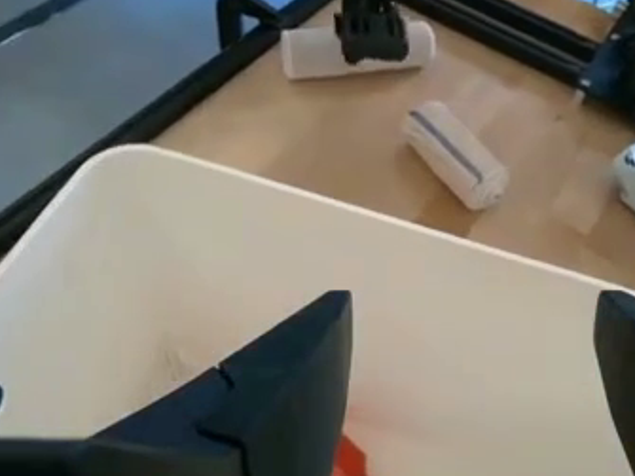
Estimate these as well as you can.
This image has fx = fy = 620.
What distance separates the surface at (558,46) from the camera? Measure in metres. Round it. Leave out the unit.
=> 0.68
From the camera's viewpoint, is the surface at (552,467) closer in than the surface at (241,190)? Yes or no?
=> no
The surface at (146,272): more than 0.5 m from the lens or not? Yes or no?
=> no
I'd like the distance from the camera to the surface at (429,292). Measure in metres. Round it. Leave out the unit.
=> 0.30
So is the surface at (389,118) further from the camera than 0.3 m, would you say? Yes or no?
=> yes
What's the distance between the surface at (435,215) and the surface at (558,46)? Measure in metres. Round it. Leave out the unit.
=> 0.30
